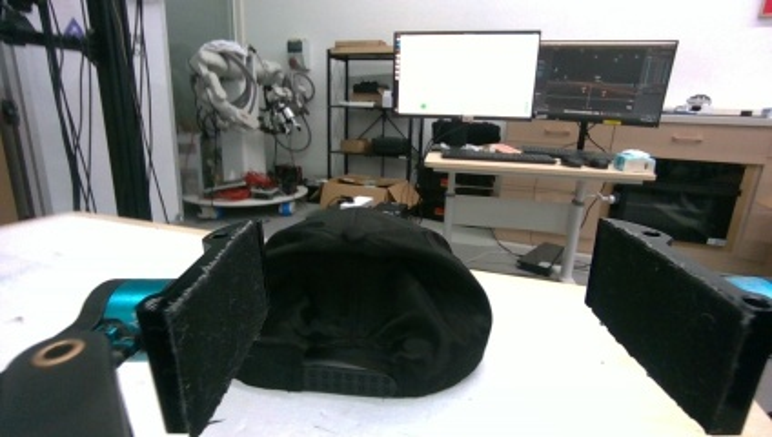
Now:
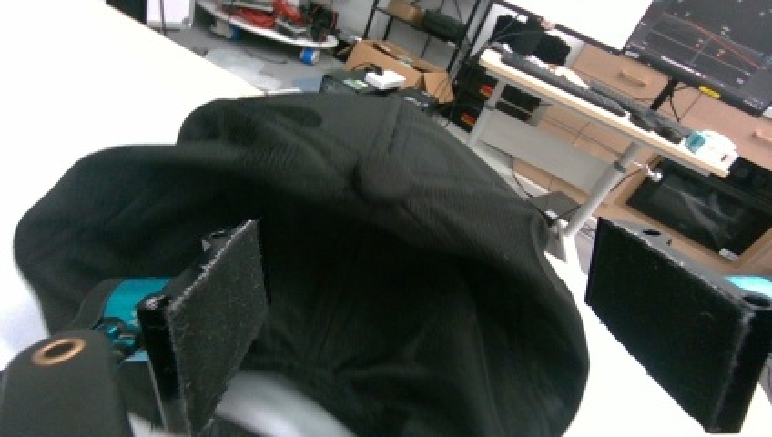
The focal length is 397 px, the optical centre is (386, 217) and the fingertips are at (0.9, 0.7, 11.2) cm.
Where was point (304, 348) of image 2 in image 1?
[349, 332]
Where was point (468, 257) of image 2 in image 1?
[403, 256]
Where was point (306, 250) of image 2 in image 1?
[335, 280]
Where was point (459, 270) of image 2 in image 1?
[404, 264]
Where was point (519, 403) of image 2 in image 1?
[458, 320]
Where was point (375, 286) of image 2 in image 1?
[371, 287]
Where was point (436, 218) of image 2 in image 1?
[380, 241]
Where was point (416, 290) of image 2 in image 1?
[389, 281]
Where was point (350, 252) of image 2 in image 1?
[354, 274]
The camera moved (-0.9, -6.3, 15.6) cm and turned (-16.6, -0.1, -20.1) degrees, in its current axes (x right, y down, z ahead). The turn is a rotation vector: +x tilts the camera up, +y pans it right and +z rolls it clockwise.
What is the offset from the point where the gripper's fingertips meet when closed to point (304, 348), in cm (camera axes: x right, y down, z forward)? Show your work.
Same point in image 1: (349, 332)
Lens distortion: small
Corrected for the turn = (349, 332) rotated by (16.6, 0.1, 20.1) degrees = (335, 197)
Shift in y = 197 - 348 = -151 px
Pixels from centre = 197 - 217 = -20 px
Depth = (focal length * move down - pixels from centre * move ahead) / shift = (397 * (-6.3) - (-20) * 15.6) / (-151) = (-2501.1 - (-312)) / (-151) = -2189.1 / (-151) = 14.5 cm
Right of the camera = (x - centre x) * depth / focal length = (304 - 386) * 14.5 / 397 = -3.0 cm
Down from the camera = (y - centre y) * depth / focal length = (348 - 217) * 14.5 / 397 = 4.8 cm
From the fingertips = (right, down, depth) - fingertips = (-3.0, 4.8, 14.5) - (0.9, 0.7, 11.2) = (-3.9, 4.1, 3.3) cm
Between the fingers? no
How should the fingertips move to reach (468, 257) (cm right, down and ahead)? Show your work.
Same point in image 1: (403, 256)
Lens distortion: small
Corrected for the turn = (403, 256) rotated by (16.6, 0.1, 20.1) degrees = (410, 146)
Shift in y = 146 - 257 = -111 px
Pixels from centre = 146 - 217 = -71 px
Depth = (focal length * move down - pixels from centre * move ahead) / shift = (397 * (-6.3) - (-71) * 15.6) / (-111) = (-2501.1 - (-1107.6)) / (-111) = -1393.5 / (-111) = 12.6 cm
Right of the camera = (x - centre x) * depth / focal length = (468 - 386) * 12.6 / 397 = 2.6 cm
Down from the camera = (y - centre y) * depth / focal length = (257 - 217) * 12.6 / 397 = 1.3 cm
From the fingertips = (right, down, depth) - fingertips = (2.6, 1.3, 12.6) - (0.9, 0.7, 11.2) = (1.7, 0.6, 1.4) cm
Between the fingers? maybe
